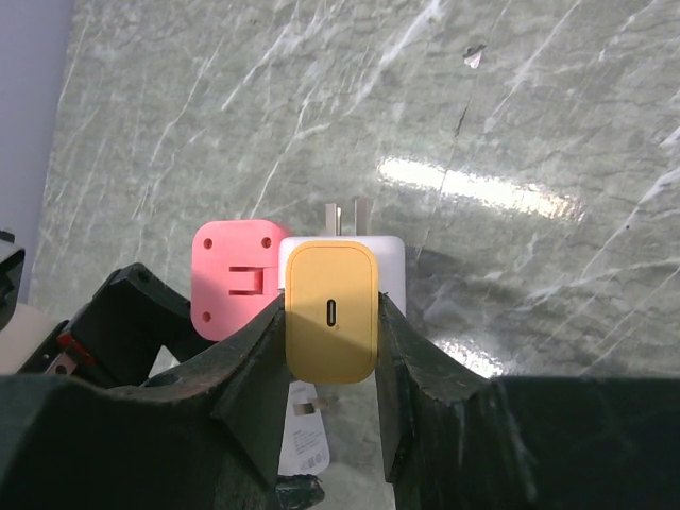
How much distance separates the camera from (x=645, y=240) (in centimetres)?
17.0

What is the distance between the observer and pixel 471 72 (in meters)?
0.213

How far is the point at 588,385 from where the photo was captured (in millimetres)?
33

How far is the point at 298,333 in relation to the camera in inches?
4.97

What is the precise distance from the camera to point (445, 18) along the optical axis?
0.727 feet

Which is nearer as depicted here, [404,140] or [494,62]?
[494,62]

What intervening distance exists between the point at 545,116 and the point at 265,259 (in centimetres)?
15.2

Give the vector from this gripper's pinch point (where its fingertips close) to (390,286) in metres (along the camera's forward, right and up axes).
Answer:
(0.024, 0.023, 0.005)

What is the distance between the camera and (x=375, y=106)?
0.803 feet

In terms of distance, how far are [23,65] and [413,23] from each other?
51.8 cm

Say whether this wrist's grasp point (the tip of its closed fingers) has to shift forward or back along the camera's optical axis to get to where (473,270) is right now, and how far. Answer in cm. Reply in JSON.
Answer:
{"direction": "forward", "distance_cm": 6.1}

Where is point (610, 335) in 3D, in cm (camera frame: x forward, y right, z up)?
(17.6, 11.2, -3.5)

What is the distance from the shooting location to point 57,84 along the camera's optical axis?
19.80 inches

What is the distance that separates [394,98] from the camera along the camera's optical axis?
23.8cm

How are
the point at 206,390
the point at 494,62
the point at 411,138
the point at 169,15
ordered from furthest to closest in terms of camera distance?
the point at 169,15 → the point at 411,138 → the point at 494,62 → the point at 206,390

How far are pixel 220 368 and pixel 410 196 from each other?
6.63 inches

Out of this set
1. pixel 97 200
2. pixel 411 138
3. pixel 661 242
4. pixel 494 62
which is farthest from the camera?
pixel 97 200

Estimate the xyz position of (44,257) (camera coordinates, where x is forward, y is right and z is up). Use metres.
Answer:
(0.507, -0.373, -0.006)

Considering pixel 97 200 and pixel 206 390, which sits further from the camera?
pixel 97 200

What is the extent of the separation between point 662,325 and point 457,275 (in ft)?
0.286

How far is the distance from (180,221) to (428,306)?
0.756 ft

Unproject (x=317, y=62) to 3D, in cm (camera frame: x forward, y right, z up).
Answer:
(27.1, -2.0, 12.4)

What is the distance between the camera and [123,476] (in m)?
0.048

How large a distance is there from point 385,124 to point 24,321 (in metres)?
0.205

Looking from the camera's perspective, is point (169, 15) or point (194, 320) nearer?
point (194, 320)

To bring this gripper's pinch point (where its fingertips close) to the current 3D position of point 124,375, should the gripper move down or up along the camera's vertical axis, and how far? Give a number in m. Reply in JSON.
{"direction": "down", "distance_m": 0.044}

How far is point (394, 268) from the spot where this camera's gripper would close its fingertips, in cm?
3.5
